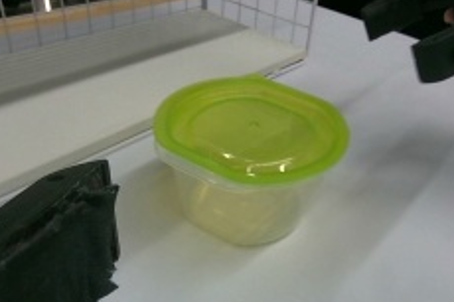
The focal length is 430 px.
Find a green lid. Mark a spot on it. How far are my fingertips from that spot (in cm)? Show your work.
Where the fingertips would meet: at (320, 192), depth ≈ 11.4 cm
Green lid: at (257, 133), depth ≈ 23.8 cm
Forward = object depth − fingertip depth = 23.8 − 11.4 = 12.4 cm
Right of the fingertips ≈ -2.4 cm
Down from the fingertips ≈ -2.5 cm
Straight-line distance = √(forward² + right² + down²) = √(12.4² + (-2.4)² + (-2.5)²) = 12.9 cm
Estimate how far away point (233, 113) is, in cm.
25.1
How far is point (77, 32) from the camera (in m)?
0.430
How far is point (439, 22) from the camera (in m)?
0.625
